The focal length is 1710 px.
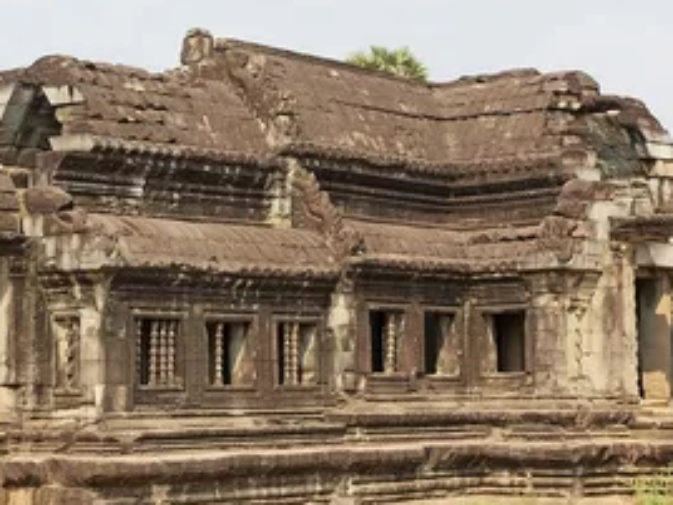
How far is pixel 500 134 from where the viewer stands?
27.3 m

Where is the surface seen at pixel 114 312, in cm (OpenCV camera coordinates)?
(-272, 74, 2082)

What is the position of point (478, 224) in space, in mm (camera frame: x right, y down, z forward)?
(2239, -437, 27096)

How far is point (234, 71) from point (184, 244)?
4257mm

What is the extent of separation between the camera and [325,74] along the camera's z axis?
2668 centimetres

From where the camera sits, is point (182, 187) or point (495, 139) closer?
point (182, 187)

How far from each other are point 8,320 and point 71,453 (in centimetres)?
199

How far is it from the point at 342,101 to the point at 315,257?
145 inches

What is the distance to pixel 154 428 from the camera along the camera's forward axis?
20.9 metres

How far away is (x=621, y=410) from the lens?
25322 millimetres

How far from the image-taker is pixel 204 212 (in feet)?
76.7

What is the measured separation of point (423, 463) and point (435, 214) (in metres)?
4.80

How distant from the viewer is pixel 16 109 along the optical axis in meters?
22.2

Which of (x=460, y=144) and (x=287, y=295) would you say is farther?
(x=460, y=144)

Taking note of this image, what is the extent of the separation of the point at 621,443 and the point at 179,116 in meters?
7.81

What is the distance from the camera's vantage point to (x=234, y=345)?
22693 millimetres

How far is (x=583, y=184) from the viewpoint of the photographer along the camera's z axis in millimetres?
25874

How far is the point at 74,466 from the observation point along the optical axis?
19.4 metres

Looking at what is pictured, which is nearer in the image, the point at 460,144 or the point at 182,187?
the point at 182,187

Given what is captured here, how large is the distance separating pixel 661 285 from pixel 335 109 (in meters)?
6.05

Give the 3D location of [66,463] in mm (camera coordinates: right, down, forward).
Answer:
(-3096, 2419, 19532)
